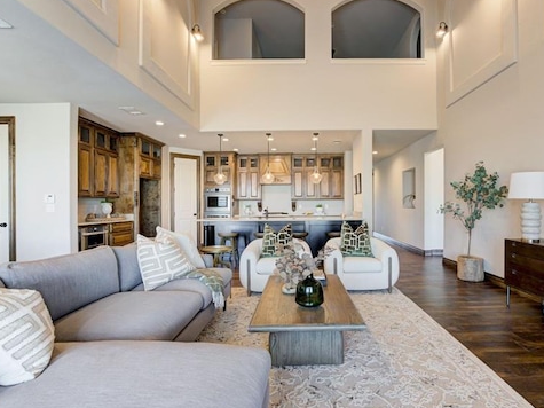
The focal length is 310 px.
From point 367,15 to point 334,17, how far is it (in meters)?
0.73

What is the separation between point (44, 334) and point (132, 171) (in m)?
5.22

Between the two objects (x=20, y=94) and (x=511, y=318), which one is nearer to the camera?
(x=511, y=318)

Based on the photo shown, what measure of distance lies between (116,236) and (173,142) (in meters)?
2.65

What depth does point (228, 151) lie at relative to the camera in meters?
8.10

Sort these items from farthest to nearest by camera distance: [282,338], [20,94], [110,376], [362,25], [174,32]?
[362,25], [174,32], [20,94], [282,338], [110,376]

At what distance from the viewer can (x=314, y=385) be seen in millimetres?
1948

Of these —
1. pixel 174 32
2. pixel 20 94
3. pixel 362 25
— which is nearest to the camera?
pixel 20 94

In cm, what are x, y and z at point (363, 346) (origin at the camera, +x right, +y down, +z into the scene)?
(76, 117, 243)

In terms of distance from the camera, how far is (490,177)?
3.99m

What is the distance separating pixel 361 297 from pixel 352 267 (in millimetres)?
377

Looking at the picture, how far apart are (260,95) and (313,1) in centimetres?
202

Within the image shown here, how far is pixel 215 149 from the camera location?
26.1 feet

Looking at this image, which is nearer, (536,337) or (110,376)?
(110,376)

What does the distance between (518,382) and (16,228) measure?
5626mm

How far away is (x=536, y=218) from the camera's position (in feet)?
9.97

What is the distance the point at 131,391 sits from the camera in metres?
1.12

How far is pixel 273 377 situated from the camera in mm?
2055

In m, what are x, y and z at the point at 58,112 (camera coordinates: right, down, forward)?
(-2.81, -1.21, 4.36)

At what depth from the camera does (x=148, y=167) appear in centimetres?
671

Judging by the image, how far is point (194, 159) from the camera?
8.02m

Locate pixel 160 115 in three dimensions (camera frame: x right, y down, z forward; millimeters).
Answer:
(-1703, -1379, 4961)

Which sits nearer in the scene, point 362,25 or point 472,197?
point 472,197
